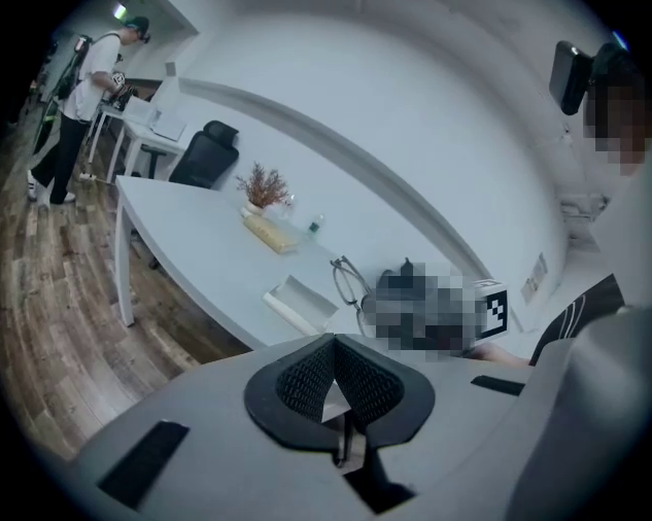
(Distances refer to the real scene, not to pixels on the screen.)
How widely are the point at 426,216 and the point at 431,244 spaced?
226mm

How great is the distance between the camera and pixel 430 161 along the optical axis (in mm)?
839

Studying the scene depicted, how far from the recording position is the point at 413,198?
3.351 feet

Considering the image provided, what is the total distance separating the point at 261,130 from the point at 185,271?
4.562 ft

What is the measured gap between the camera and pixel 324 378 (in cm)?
8.5

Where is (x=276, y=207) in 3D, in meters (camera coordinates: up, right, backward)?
(0.407, -0.380, -1.133)

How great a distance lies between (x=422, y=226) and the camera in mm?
1083

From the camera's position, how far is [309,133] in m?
1.012

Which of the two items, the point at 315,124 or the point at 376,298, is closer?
the point at 376,298

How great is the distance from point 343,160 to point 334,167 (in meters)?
0.090

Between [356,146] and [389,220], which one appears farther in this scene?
[389,220]

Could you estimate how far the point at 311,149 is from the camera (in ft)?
3.417

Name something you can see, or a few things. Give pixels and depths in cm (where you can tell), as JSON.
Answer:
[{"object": "glasses case", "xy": [299, 305]}, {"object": "small dried plant", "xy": [264, 187], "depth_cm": 63.1}, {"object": "white table", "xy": [193, 239], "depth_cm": 32.7}, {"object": "person", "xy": [84, 89]}, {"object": "book", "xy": [271, 235], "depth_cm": 59.5}]

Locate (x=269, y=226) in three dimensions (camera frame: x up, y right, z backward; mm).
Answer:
(153, -252, -662)

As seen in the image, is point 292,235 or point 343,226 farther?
point 343,226

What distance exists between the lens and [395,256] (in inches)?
45.30

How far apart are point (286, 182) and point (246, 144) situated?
541 millimetres

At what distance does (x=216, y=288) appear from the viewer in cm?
27.2
